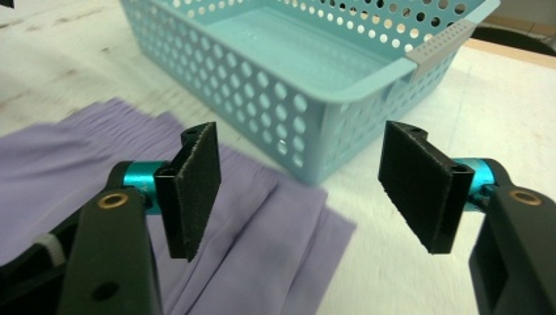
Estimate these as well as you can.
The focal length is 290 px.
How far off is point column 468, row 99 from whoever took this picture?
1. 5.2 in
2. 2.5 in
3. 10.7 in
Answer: 3. 10.7 in
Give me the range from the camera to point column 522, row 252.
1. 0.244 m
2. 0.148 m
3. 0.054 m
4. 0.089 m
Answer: 3. 0.054 m
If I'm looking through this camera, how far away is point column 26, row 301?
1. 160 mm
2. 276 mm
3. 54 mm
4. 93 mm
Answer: 3. 54 mm
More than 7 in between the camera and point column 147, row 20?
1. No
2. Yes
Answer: 2. Yes
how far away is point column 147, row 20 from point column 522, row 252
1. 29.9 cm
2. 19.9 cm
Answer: 1. 29.9 cm
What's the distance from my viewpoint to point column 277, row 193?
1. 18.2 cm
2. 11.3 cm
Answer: 1. 18.2 cm
